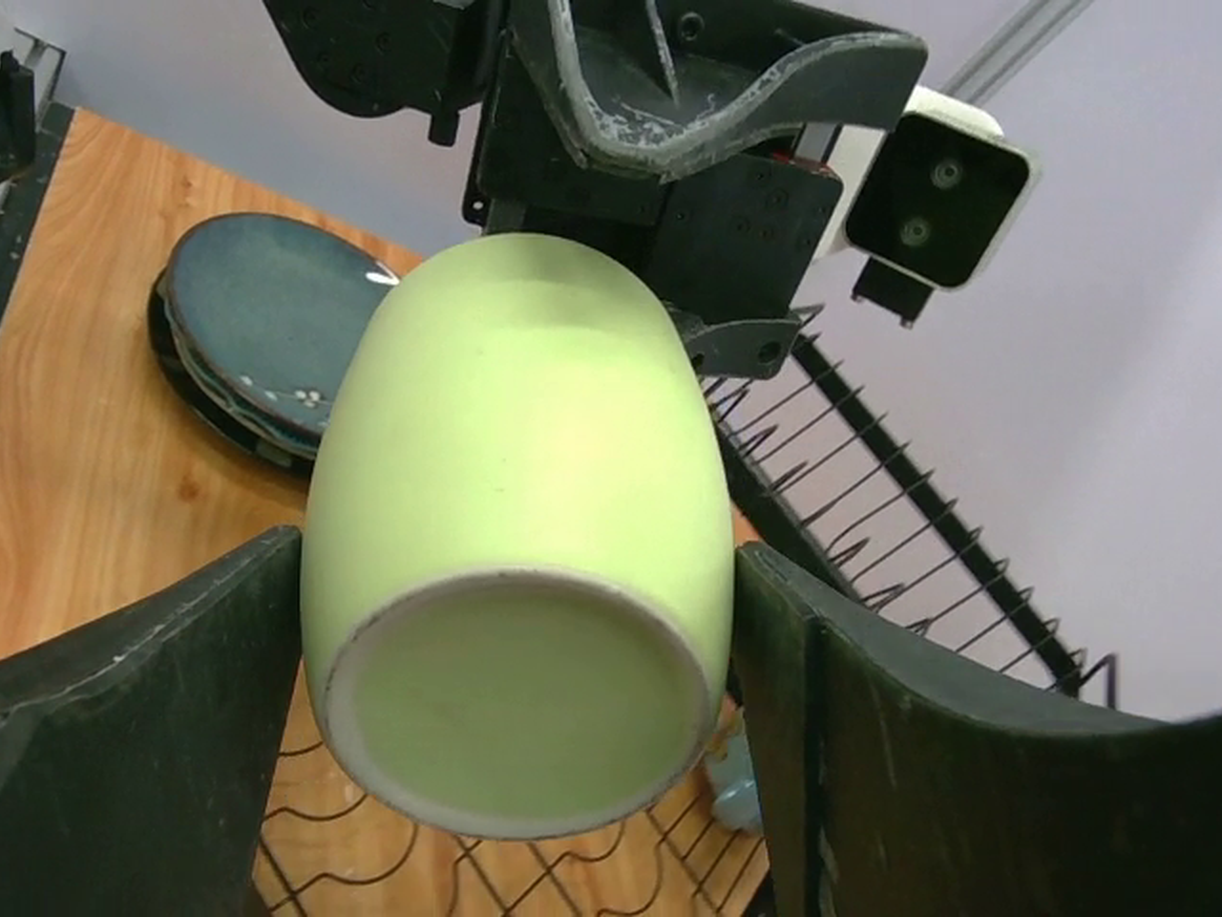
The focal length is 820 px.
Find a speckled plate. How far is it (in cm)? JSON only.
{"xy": [270, 291], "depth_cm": 56.9}
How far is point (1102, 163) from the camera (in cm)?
70.7
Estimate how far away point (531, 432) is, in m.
0.116
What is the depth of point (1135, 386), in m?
0.642
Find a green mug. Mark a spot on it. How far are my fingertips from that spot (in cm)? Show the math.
Where the fingertips would meet: at (518, 553), depth ≈ 14.9 cm
Green mug: at (516, 562), depth ≈ 10.1 cm
Forward = object depth − fingertip depth = 10.1 − 14.9 = -4.8 cm
Right of the fingertips ≈ 0.2 cm
Down from the fingertips ≈ -0.5 cm
Total distance = √(forward² + right² + down²) = √((-4.8)² + 0.2² + (-0.5)²) = 4.8 cm
